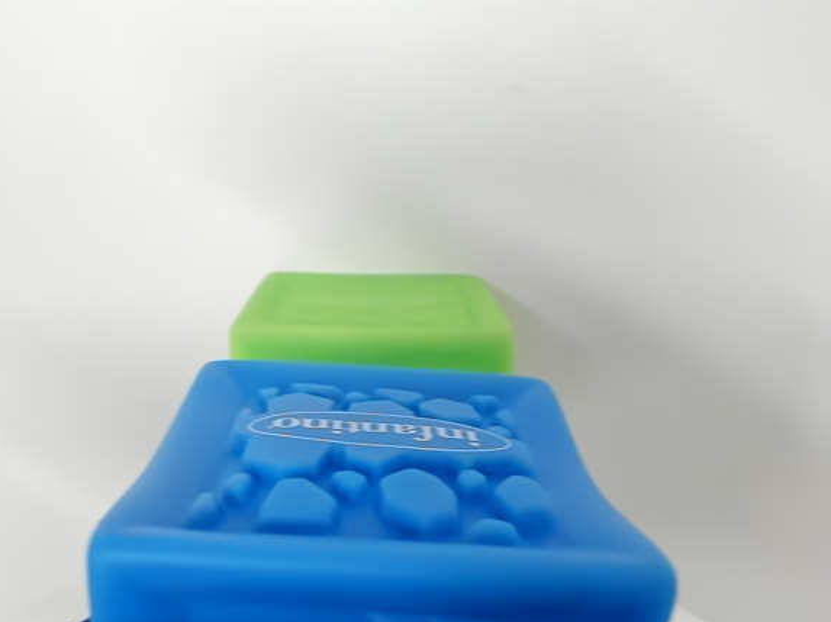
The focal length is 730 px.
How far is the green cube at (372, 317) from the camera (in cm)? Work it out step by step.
Actual size ≈ 5.1 cm
Edges: (242, 311), (509, 325)
Apparent size = sqrt((509 - 242)^2 + (325 - 311)^2) = 267 px
Depth = focal length * actual size / apparent size = 730 * 5.1 / 267 = 13.9 cm
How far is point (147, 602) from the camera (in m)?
0.071
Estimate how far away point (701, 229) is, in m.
0.178
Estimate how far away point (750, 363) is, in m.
0.188
